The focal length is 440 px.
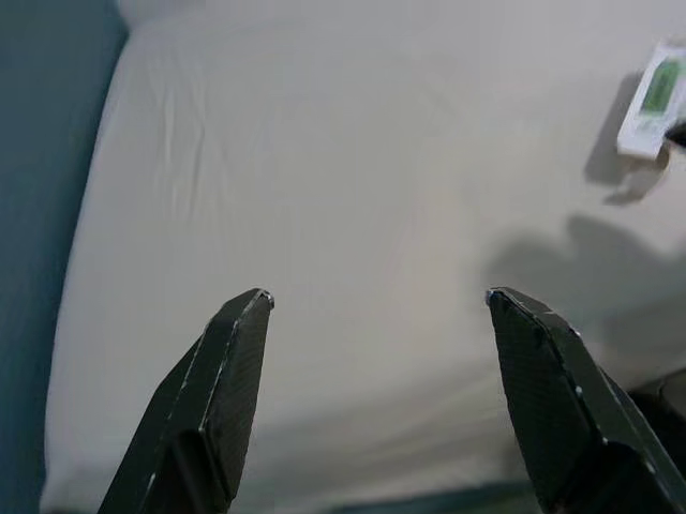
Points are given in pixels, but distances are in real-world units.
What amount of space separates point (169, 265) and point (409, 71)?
1.078 ft

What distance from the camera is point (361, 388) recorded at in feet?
0.911

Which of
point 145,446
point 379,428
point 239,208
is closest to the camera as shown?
point 145,446

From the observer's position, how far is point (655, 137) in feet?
1.027

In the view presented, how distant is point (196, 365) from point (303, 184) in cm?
33.0

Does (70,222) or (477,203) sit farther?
(70,222)

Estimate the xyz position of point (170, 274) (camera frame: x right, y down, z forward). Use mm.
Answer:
(-146, 17, 358)

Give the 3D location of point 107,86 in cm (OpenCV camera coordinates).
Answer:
(-40.3, -28.2, 72.5)

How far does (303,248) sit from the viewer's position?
1.145ft

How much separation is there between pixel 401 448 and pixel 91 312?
0.854 ft

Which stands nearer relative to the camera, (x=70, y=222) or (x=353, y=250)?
(x=353, y=250)

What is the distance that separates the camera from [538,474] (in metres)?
0.081

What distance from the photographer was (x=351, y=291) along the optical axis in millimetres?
315

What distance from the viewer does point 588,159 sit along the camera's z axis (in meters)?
0.348

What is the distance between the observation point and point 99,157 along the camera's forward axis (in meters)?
0.489

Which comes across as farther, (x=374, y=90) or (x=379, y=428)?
(x=374, y=90)

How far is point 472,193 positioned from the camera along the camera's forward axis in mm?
352

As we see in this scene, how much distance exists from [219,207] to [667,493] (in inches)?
15.09

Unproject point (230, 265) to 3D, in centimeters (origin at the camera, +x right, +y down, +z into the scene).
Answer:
(-9.5, 0.9, 35.3)

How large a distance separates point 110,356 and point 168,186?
184 millimetres

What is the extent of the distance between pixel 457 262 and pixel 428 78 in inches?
9.75

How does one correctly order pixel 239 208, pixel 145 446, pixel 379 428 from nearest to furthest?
1. pixel 145 446
2. pixel 379 428
3. pixel 239 208

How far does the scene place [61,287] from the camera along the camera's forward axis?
1.398 ft
